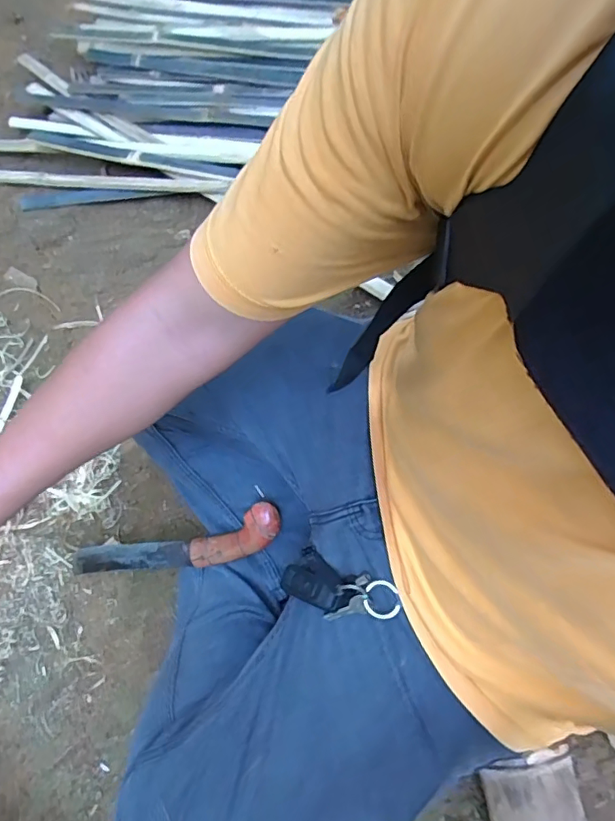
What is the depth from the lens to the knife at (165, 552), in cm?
67.9
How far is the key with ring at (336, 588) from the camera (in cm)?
49.3
